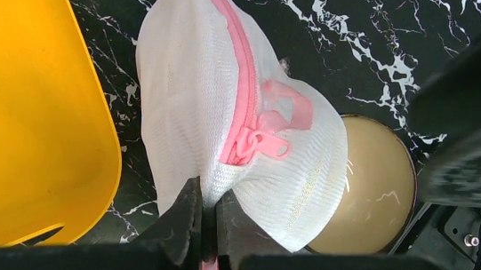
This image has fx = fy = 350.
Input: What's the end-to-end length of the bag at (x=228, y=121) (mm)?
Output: ~148 millimeters.
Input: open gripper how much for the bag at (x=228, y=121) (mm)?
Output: ~81 millimeters.
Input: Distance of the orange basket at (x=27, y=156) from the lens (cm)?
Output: ~31.1 centimeters.
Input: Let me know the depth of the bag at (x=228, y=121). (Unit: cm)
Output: ~11.9 centimeters.
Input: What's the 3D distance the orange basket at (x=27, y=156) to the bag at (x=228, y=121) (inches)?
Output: ~10.3 inches.
